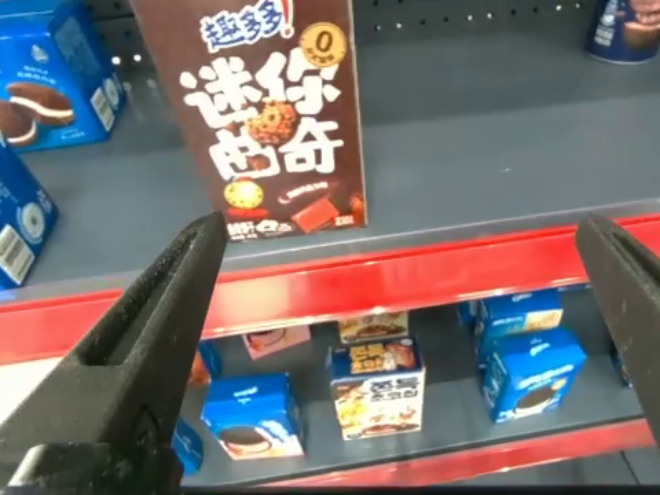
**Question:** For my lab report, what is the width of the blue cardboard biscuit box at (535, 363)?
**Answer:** 4.8 inches

